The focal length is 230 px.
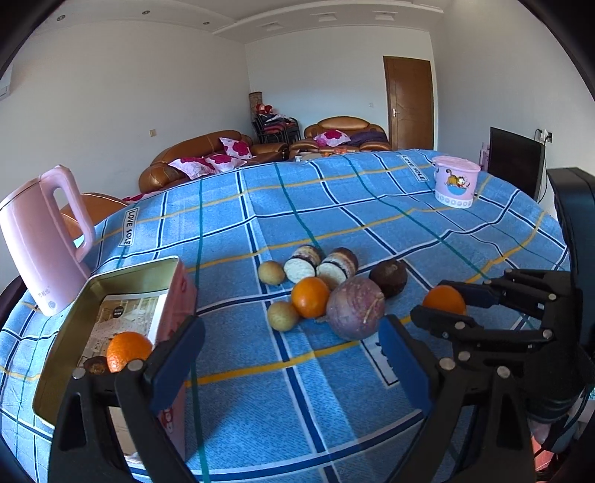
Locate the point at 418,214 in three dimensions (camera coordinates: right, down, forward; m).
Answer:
(0.197, -0.061, 0.309)

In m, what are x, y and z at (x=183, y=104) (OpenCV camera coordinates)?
(-1.464, -2.043, 2.363)

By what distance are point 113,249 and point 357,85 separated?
172.52 inches

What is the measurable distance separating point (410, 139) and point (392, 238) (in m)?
4.296

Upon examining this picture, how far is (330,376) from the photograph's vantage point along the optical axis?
144mm

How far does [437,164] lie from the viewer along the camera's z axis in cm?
33.3

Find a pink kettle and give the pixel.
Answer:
[41,238]

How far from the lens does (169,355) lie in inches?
2.97

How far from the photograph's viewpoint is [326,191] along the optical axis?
16.02 inches

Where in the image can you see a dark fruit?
(95, 366)

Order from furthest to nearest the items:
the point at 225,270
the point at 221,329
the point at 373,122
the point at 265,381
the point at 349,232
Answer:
the point at 373,122
the point at 349,232
the point at 225,270
the point at 221,329
the point at 265,381

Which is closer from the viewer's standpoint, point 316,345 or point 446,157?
point 316,345

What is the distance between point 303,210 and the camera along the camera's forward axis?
0.362m

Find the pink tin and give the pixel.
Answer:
[112, 275]

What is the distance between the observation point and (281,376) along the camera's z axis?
0.495 ft

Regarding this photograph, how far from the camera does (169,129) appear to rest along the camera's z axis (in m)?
2.271

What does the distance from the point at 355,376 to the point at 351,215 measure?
0.252 m

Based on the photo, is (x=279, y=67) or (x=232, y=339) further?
(x=279, y=67)

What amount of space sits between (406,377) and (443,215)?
34.6 cm

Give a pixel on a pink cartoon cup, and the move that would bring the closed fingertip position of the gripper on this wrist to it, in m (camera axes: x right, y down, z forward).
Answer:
(456, 182), offset (0.302, -0.166, 0.189)

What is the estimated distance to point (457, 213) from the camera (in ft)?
1.065
